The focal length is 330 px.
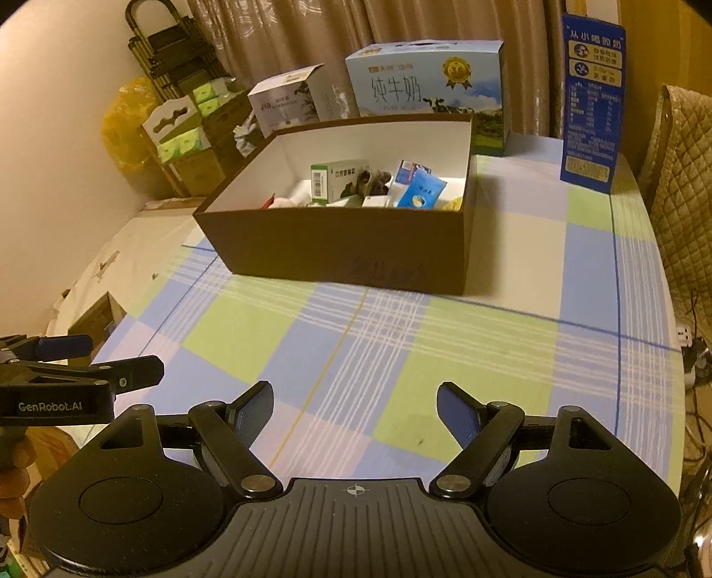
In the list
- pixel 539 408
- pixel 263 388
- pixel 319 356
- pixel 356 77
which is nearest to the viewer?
pixel 263 388

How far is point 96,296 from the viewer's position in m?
1.111

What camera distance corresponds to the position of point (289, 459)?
11.29 inches

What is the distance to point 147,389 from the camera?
14.91 inches

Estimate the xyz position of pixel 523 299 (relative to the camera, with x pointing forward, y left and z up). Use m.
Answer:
(0.333, -0.184, 0.010)

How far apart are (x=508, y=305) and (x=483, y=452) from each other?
30.1 centimetres

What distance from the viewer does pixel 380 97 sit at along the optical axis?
51.5 cm

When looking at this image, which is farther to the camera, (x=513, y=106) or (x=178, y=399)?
(x=513, y=106)

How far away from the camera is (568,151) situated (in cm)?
39.0

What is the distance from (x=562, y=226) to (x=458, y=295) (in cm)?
19.5

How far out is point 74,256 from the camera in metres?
1.237

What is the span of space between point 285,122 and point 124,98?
4.113 feet

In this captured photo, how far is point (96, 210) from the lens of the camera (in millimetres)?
1286

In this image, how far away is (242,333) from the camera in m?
0.400

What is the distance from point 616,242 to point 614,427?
257 millimetres

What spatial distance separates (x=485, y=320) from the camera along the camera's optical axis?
0.331 metres

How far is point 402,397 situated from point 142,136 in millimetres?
1608

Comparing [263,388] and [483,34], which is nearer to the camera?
[263,388]

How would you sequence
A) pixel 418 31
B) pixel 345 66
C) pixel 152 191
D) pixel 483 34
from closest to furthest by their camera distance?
1. pixel 483 34
2. pixel 418 31
3. pixel 345 66
4. pixel 152 191

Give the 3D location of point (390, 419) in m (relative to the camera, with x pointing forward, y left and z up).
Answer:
(0.291, -0.032, -0.101)

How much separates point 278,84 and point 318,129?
0.163 meters

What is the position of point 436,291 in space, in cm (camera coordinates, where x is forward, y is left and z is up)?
(36.3, -9.0, 1.9)

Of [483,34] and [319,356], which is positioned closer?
[319,356]
